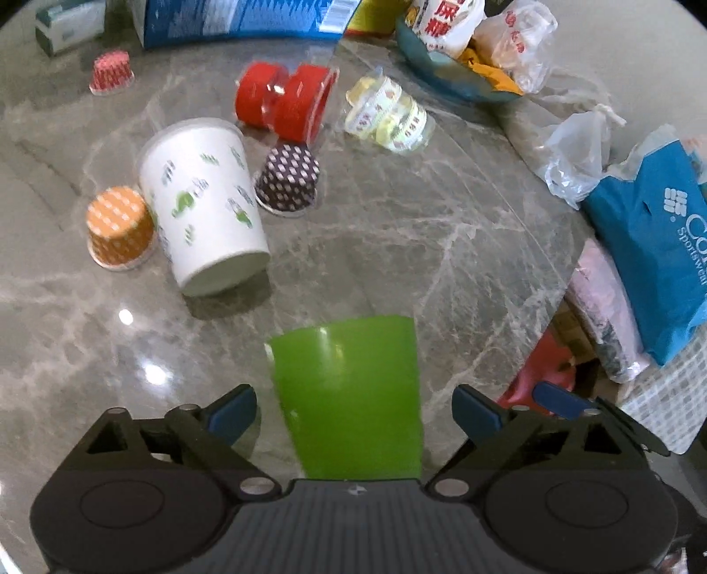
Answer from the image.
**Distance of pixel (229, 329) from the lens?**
0.18 meters or so.

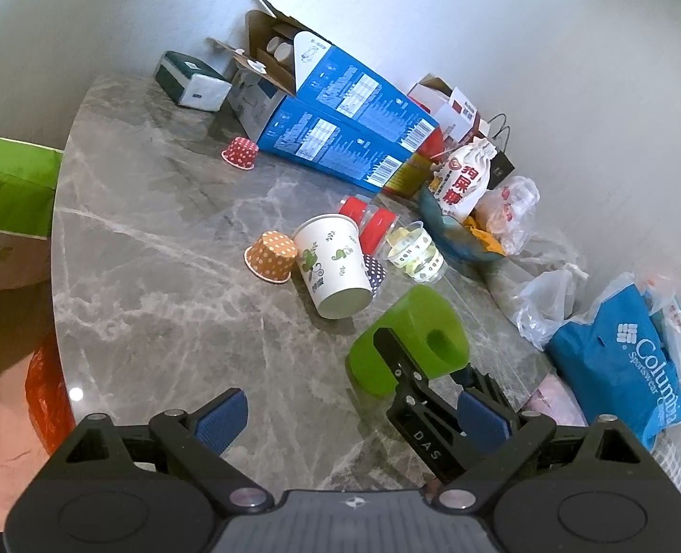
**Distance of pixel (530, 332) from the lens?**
0.67 meters or so.

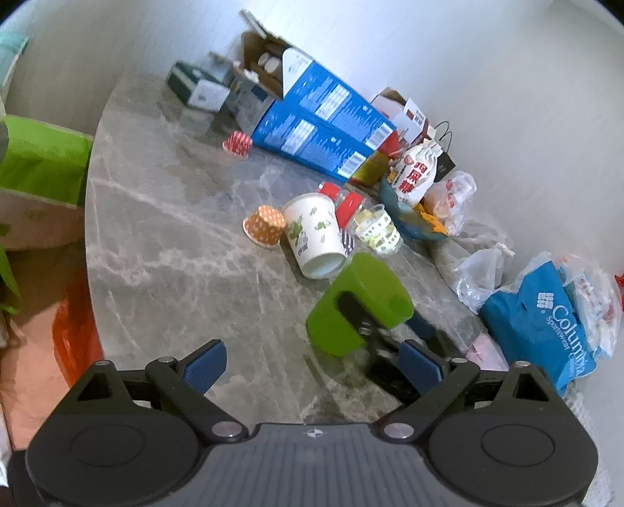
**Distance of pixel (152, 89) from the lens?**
0.44 meters or so.

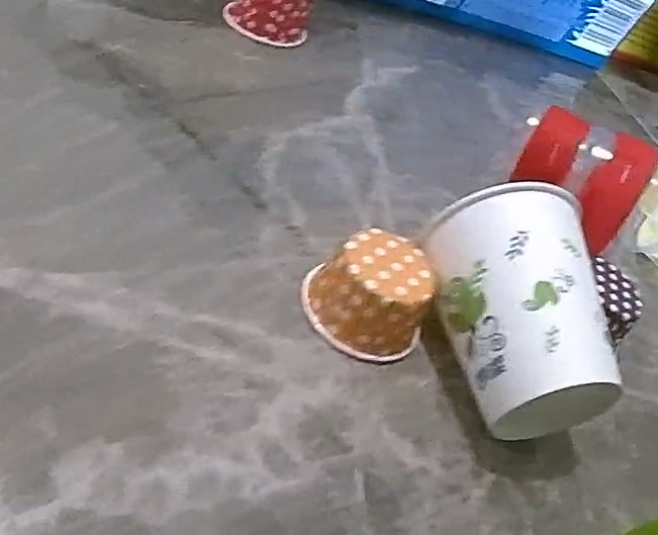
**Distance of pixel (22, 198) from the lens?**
0.27 meters or so.

